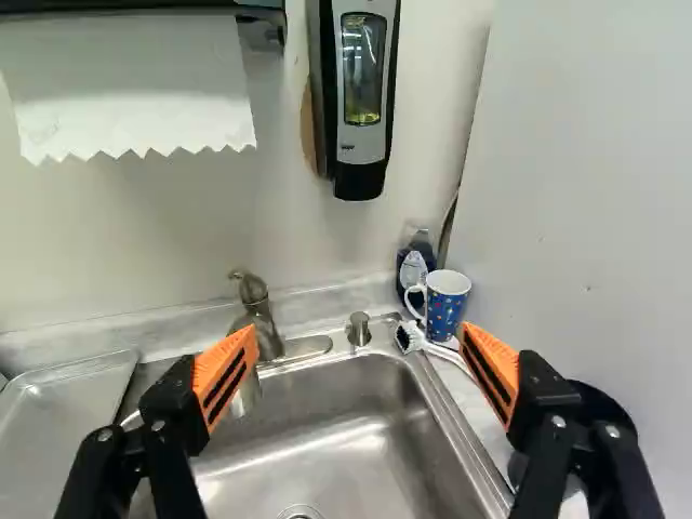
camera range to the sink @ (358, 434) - 59 cm
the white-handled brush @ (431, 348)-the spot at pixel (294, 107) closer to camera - the spot at pixel (294, 107)
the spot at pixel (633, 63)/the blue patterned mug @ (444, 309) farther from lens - the blue patterned mug @ (444, 309)
